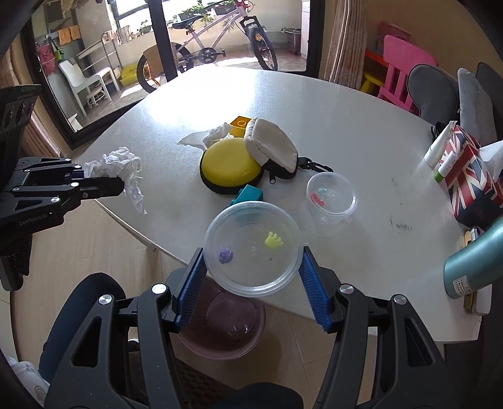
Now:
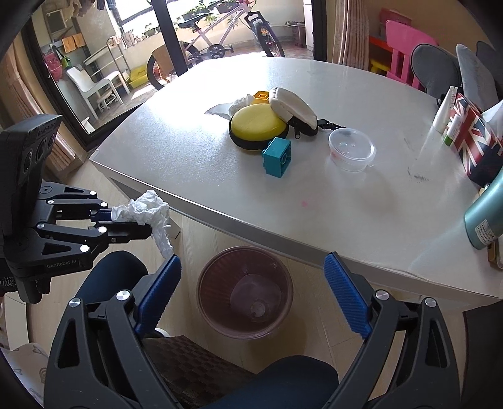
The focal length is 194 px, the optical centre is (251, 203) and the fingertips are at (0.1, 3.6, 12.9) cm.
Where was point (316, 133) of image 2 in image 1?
[294, 175]
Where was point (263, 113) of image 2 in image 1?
[237, 153]
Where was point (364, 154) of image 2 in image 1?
[343, 207]
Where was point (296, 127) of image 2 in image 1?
[272, 171]
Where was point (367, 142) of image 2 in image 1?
[349, 191]
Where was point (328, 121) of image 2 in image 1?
[310, 159]
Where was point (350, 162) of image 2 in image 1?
[327, 215]
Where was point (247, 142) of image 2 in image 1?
[217, 187]
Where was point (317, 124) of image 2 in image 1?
[296, 164]
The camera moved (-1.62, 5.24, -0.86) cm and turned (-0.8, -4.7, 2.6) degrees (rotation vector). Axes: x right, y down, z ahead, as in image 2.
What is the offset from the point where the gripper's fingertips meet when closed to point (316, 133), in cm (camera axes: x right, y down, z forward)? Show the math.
Same point in image 1: (294, 175)
Lens distortion: too large to triangulate
Depth by eye ≈ 23.3 cm
Right of the camera ≈ 8.5 cm
Down from the camera ≈ -9.2 cm
From the fingertips = (right, down, depth) - fingertips = (8.5, -9.2, 23.3) - (0.1, 3.6, 12.9) = (8.4, -12.8, 10.4) cm
Between the fingers? no
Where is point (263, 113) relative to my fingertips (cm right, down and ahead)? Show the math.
Same point in image 1: (237, 153)
Lens distortion: too large to triangulate
Depth by eye ≈ 22.9 cm
Right of the camera ≈ 1.6 cm
Down from the camera ≈ -11.6 cm
From the fingertips = (right, down, depth) - fingertips = (1.6, -11.6, 22.9) - (0.1, 3.6, 12.9) = (1.5, -15.2, 10.0) cm
Between the fingers? no
